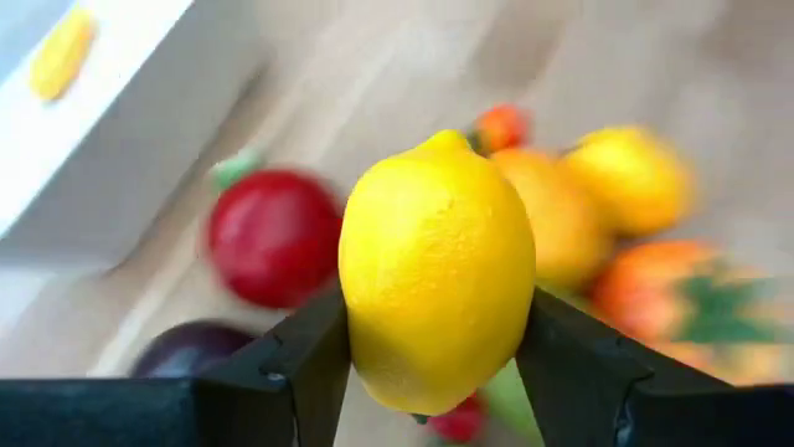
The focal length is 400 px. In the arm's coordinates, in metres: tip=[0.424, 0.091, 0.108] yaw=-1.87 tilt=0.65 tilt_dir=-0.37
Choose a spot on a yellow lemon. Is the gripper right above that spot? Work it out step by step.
Yellow lemon: pixel (437, 248)
Where the gripper would land: (437, 297)
Offset right in the picture ≈ -0.005 m
Offset up in the picture ≈ 0.006 m
Picture right, in the arm's axes = (cos(yaw), sin(yaw)) = (cos(-1.87), sin(-1.87)) = (-0.295, -0.956)
Picture up, in the arm's axes = (-sin(yaw), cos(yaw)) = (0.956, -0.295)
Move = offset right × picture right + offset up × picture up = -0.005 × (-0.295, -0.956) + 0.006 × (0.956, -0.295) = (0.007, 0.003) m
Target = tip + move = (0.424, 0.091) + (0.007, 0.003) = (0.431, 0.094) m
Length of the move = √(0.007² + 0.003²) = 0.008 m
Lined up (within 0.02 m)? 0.008 < 0.02, so yes
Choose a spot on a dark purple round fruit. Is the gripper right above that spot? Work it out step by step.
Dark purple round fruit: pixel (200, 342)
Where the gripper would land: (437, 297)
Offset right in the picture ≈ -0.094 m
Offset up in the picture ≈ -0.011 m
Picture right, in the arm's axes = (cos(yaw), sin(yaw)) = (cos(-1.87), sin(-1.87)) = (-0.295, -0.956)
Picture up, in the arm's axes = (-sin(yaw), cos(yaw)) = (0.956, -0.295)
Move = offset right × picture right + offset up × picture up = -0.094 × (-0.295, -0.956) + (-0.011) × (0.956, -0.295) = (0.017, 0.093) m
Target = tip + move = (0.424, 0.091) + (0.017, 0.093) = (0.441, 0.184) m
Length of the move = √(0.017² + 0.093²) = 0.095 m
Lined up (within 0.02 m)? 0.095 ≥ 0.02, so no
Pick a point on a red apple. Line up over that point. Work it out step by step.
Red apple: pixel (274, 227)
Where the gripper would land: (437, 297)
Offset right in the picture ≈ -0.061 m
Offset up in the picture ≈ 0.036 m
Picture right, in the arm's axes = (cos(yaw), sin(yaw)) = (cos(-1.87), sin(-1.87)) = (-0.295, -0.956)
Picture up, in the arm's axes = (-sin(yaw), cos(yaw)) = (0.956, -0.295)
Move = offset right × picture right + offset up × picture up = -0.061 × (-0.295, -0.956) + 0.036 × (0.956, -0.295) = (0.052, 0.048) m
Target = tip + move = (0.424, 0.091) + (0.052, 0.048) = (0.476, 0.139) m
Length of the move = √(0.052² + 0.048²) = 0.071 m
Lined up before moving (within 0.02 m)? 0.071 ≥ 0.02, so no
